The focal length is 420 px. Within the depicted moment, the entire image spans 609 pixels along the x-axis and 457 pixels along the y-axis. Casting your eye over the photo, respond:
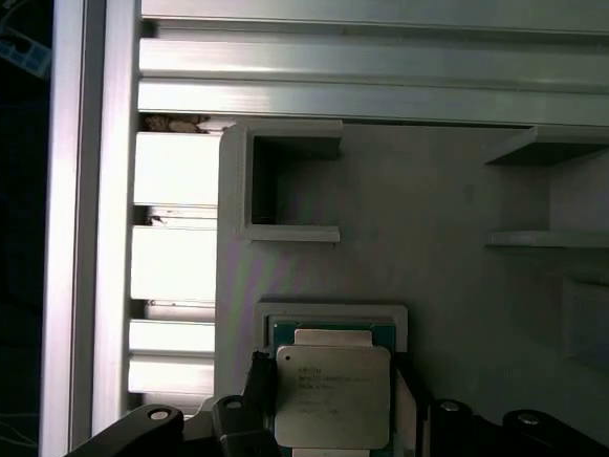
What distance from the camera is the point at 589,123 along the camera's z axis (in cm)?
17.3

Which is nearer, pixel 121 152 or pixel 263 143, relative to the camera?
pixel 263 143

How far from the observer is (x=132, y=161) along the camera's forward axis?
0.177 m

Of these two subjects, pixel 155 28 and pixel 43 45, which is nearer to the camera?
pixel 155 28

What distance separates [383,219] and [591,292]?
0.082 m

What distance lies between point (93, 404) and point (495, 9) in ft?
0.786

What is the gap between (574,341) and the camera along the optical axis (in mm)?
162

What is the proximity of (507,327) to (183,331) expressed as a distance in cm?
13.4

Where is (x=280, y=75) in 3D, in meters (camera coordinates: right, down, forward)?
(-0.010, -0.065, 0.177)

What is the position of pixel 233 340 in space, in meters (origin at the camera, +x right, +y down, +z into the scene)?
(-0.029, 0.045, 0.166)

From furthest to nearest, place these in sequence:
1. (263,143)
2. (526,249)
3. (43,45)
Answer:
(43,45), (526,249), (263,143)

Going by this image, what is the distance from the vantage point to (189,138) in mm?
176

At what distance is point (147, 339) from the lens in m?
0.177

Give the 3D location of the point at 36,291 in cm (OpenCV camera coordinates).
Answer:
(-65.7, 15.6, 101.3)

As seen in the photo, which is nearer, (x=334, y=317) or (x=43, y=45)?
(x=334, y=317)

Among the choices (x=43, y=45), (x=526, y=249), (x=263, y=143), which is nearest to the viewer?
(x=263, y=143)

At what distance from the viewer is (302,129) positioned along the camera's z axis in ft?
0.433

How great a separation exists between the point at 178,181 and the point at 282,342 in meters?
0.080

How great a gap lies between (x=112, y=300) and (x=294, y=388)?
0.086m

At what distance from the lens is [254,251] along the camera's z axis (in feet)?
0.550

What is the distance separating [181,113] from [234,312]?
87mm

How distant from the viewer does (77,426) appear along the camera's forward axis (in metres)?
0.175

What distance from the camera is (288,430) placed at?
0.151 meters
